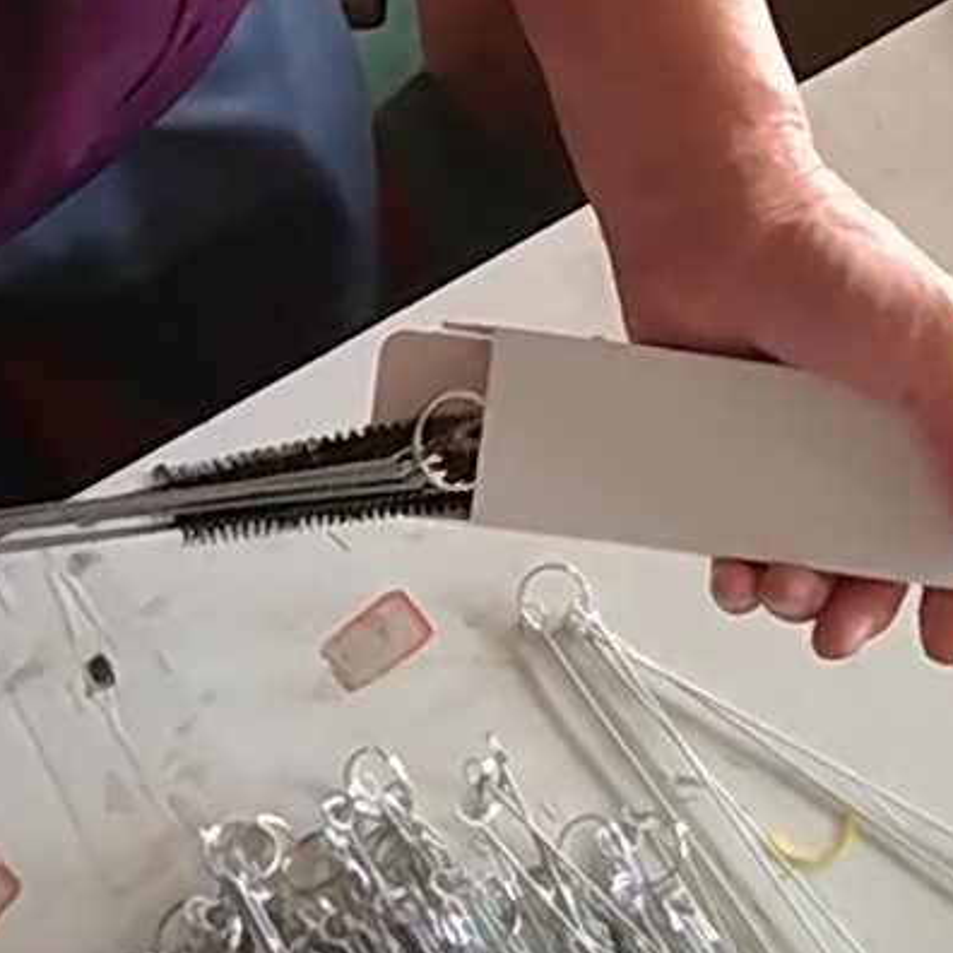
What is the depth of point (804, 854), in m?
0.45
